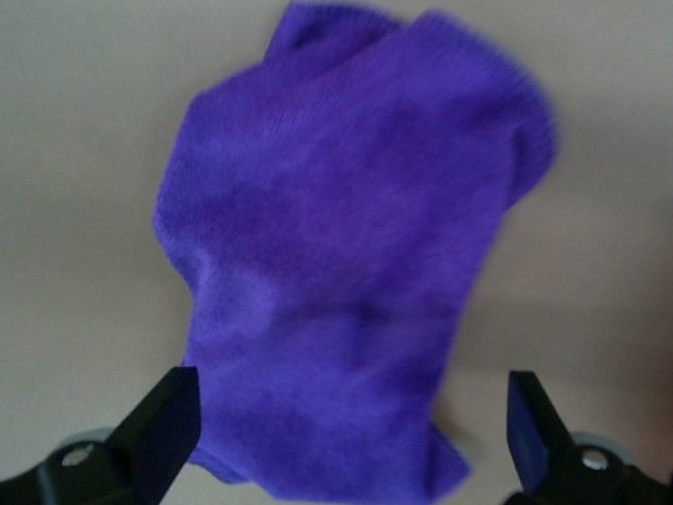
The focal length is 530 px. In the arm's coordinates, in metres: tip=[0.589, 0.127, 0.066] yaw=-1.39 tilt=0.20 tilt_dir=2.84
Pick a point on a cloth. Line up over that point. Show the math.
Cloth: pixel (350, 256)
Spot straight below the gripper: (376, 301)
Gap right in the image ≈ -0.010 m
Gap up in the image ≈ 0.021 m
Image right, in the arm's axes = (cos(yaw), sin(yaw)) = (cos(-1.39), sin(-1.39)) = (0.180, -0.984)
Image up, in the arm's axes = (-sin(yaw), cos(yaw)) = (0.984, 0.180)
Move = gap right × image right + gap up × image up = -0.010 × (0.180, -0.984) + 0.021 × (0.984, 0.180) = (0.019, 0.014) m
Target = tip + move = (0.589, 0.127) + (0.019, 0.014) = (0.608, 0.141) m
Distance to move = √(0.019² + 0.014²) = 0.024 m
Already lined up (within 0.02 m)? 0.024 ≥ 0.02, so no
